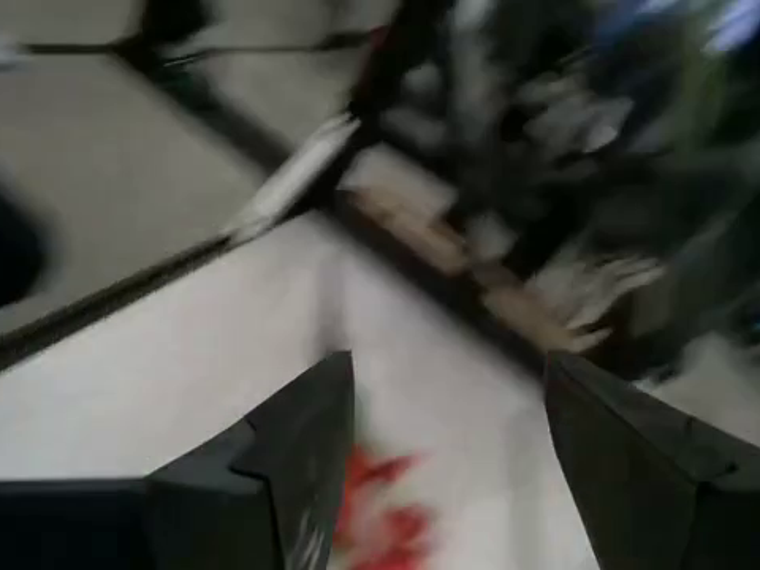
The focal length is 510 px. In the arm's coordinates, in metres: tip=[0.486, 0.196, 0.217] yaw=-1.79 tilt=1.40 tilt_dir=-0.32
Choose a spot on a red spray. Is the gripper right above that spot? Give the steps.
Red spray: at (363, 491)
Spot straight below the gripper: below the image
Gap right in the image ≈ 0.068 m
Gap up in the image ≈ 0.113 m
Image right, in the arm's axes = (cos(yaw), sin(yaw)) = (cos(-1.79), sin(-1.79)) = (-0.217, -0.976)
Image up, in the arm's axes = (-sin(yaw), cos(yaw)) = (0.976, -0.217)
Move = gap right × image right + gap up × image up = 0.068 × (-0.217, -0.976) + 0.113 × (0.976, -0.217) = (0.096, -0.091) m
New position = tip + move = (0.486, 0.196) + (0.096, -0.091) = (0.582, 0.105) m
Distance to move = √(0.096² + (-0.091)²) = 0.132 m
Lined up (within 0.02 m)? 0.132 ≥ 0.02, so no
